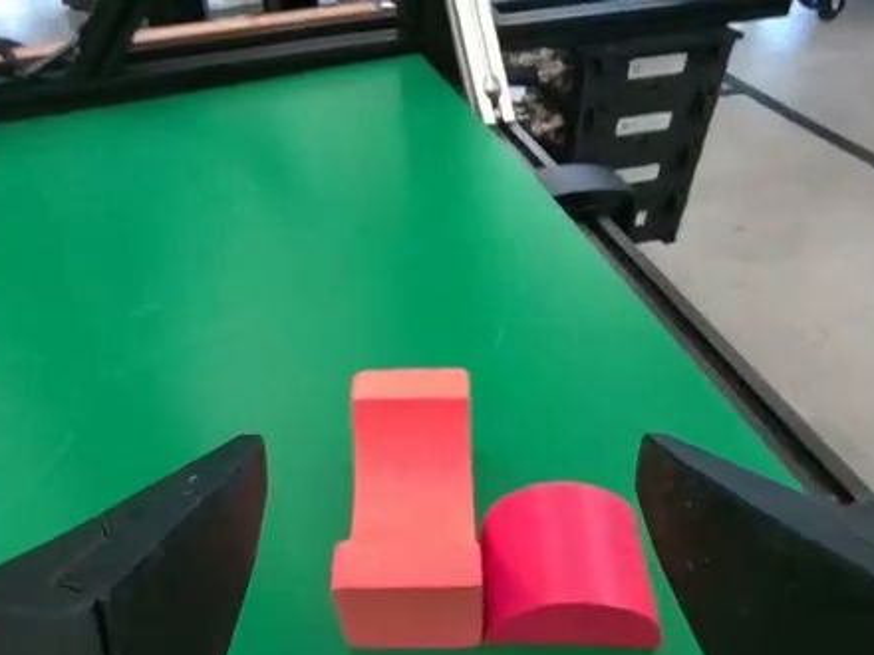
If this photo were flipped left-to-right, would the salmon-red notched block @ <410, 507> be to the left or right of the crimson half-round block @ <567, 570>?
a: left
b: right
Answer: b
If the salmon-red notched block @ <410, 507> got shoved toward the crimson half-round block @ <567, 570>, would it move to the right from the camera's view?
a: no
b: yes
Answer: b
